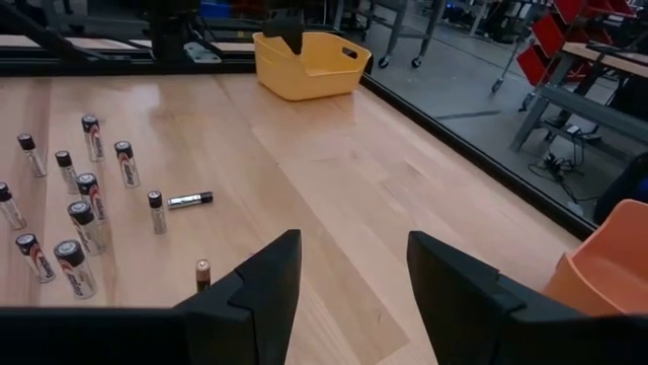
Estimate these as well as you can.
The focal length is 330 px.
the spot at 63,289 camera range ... 240 mm
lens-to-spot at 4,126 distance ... 376 mm
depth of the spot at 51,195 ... 309 mm
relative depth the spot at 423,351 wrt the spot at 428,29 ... -3568 mm
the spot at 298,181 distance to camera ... 397 mm
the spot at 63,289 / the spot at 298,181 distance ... 239 mm
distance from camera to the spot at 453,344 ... 77 mm
